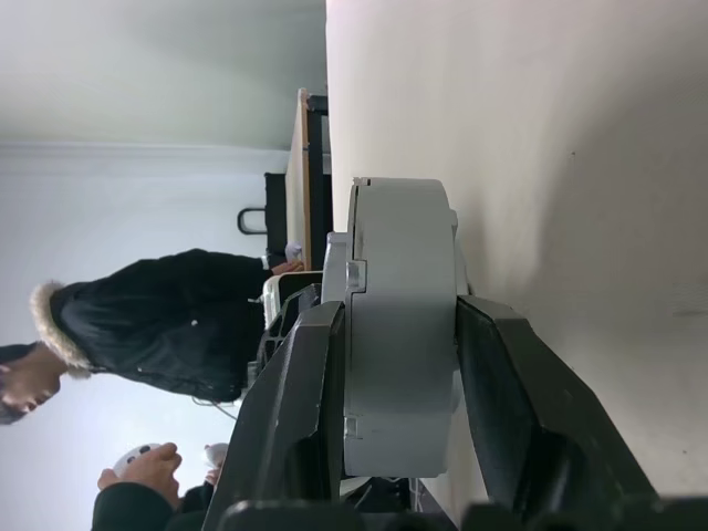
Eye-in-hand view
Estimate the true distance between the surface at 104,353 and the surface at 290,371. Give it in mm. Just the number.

1144

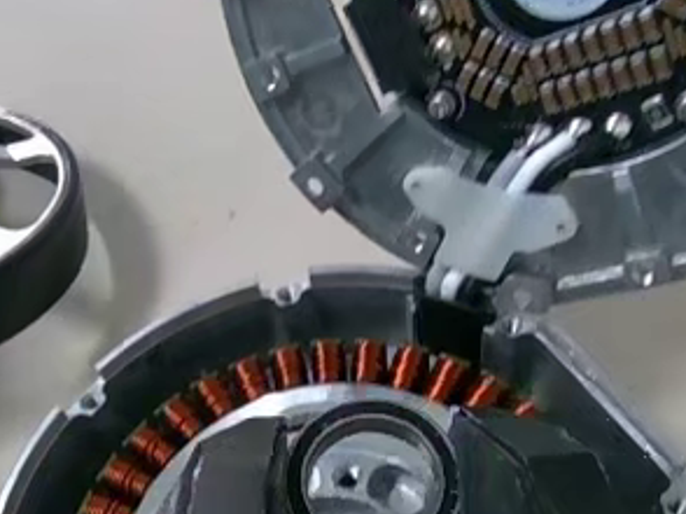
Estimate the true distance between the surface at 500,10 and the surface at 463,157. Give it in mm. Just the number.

20

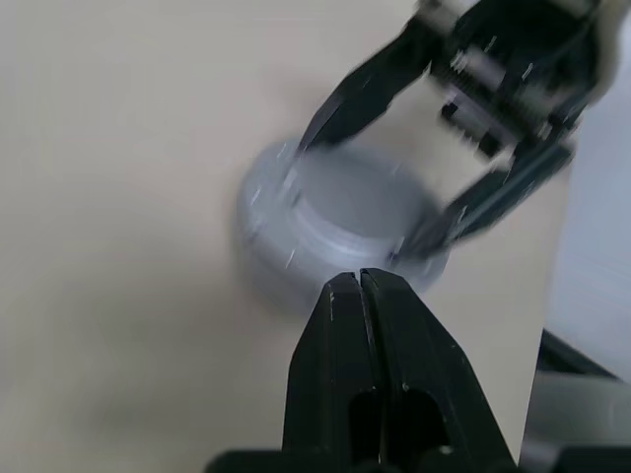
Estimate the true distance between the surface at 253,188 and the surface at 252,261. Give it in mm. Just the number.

32

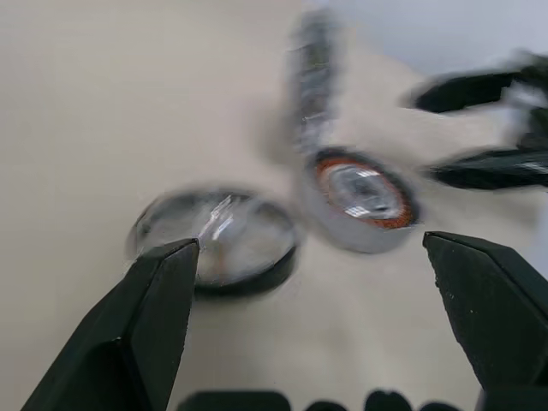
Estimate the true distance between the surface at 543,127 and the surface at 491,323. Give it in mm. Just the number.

191

